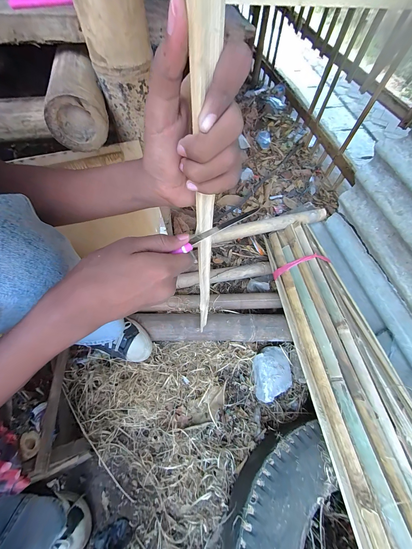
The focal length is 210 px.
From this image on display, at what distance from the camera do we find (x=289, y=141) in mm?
1088

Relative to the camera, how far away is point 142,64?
28.6cm

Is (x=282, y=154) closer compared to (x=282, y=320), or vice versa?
(x=282, y=320)

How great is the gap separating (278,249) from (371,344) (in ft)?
1.176

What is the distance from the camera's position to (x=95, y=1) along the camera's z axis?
228mm

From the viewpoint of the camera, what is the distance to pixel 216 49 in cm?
11.9

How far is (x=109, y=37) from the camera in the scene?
10.05 inches

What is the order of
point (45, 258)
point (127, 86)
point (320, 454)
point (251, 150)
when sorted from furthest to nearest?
1. point (251, 150)
2. point (320, 454)
3. point (127, 86)
4. point (45, 258)

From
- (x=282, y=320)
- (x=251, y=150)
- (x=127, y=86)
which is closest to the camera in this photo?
(x=127, y=86)

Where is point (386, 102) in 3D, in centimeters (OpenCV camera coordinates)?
(63.8, -60.9, 73.1)

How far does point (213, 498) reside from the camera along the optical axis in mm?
464

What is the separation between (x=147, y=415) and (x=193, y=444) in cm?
14.1

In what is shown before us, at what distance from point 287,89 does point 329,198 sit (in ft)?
2.405

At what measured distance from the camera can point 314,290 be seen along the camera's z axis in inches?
22.07

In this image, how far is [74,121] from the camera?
30.2cm

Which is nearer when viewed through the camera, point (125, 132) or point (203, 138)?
point (203, 138)

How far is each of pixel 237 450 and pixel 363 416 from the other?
0.301 m

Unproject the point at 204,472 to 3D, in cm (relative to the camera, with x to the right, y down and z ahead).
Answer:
(-0.4, 46.8, 48.7)

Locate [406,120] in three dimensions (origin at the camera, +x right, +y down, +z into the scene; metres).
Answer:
(0.655, -0.503, 0.675)

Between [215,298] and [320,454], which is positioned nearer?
[320,454]

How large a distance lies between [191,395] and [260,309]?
0.336 m

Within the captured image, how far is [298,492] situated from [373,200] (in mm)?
713

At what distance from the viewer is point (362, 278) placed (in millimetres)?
617
